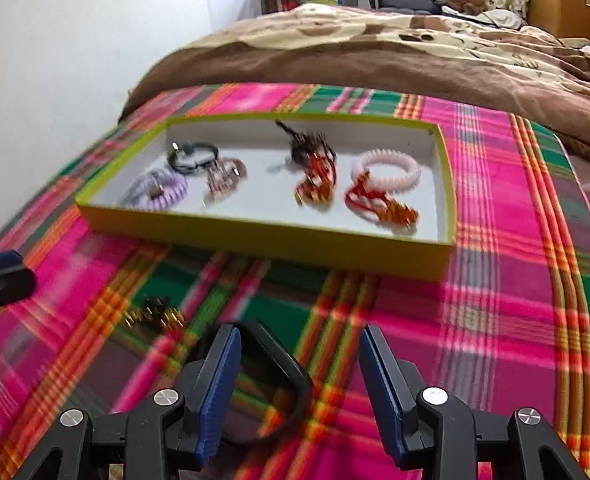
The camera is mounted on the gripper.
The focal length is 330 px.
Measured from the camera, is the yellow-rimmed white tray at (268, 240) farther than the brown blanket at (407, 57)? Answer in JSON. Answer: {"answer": false}
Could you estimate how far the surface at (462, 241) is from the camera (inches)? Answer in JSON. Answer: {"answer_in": 7.7}
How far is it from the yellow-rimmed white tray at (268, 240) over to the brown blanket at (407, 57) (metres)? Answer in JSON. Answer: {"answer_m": 0.757}
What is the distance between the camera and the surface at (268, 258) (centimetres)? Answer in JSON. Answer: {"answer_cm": 20.4}
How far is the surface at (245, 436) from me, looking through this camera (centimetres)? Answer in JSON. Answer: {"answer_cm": 12.8}
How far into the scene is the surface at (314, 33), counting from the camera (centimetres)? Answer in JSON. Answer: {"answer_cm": 88.1}
